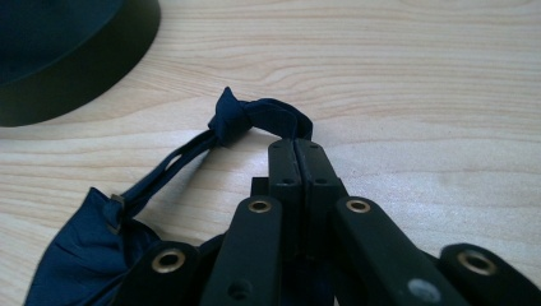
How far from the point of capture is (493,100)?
13.0 centimetres

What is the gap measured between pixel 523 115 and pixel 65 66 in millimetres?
224

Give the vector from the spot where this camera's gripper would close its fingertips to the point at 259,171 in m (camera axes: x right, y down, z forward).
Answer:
(-0.014, 0.002, 0.016)

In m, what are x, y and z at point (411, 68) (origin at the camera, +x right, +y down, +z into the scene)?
(0.075, -0.045, 0.145)

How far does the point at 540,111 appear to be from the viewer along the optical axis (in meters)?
0.125

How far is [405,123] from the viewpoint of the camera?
0.131 metres

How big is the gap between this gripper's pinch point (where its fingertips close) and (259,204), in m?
0.040

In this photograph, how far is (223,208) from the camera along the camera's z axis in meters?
0.122

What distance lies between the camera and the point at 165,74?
16.8 centimetres

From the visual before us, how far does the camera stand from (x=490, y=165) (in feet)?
0.382

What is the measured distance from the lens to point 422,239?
10.6 cm

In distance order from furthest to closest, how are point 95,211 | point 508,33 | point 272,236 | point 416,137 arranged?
point 508,33 > point 416,137 > point 95,211 > point 272,236

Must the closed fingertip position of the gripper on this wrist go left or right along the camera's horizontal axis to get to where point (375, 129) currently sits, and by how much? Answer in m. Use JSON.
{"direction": "right", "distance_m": 0.041}

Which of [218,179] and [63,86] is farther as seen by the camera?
[63,86]

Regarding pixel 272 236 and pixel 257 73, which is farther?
pixel 257 73

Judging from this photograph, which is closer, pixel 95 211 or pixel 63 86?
pixel 95 211

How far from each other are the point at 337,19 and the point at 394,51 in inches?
1.66

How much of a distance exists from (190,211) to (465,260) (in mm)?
101

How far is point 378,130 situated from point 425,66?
48 millimetres

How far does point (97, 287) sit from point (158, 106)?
0.319 feet

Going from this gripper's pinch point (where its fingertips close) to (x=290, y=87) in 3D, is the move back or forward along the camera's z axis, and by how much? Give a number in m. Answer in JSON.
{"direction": "forward", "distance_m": 0.037}

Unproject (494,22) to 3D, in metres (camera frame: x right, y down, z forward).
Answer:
(0.125, -0.073, 0.153)

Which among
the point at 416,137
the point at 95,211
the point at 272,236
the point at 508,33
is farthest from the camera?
the point at 508,33

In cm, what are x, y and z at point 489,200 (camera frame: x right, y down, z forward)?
(8.8, 1.9, 11.0)

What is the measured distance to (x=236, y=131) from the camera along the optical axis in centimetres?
13.3

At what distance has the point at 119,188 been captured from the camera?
13.4 centimetres

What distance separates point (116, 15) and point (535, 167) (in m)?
0.214
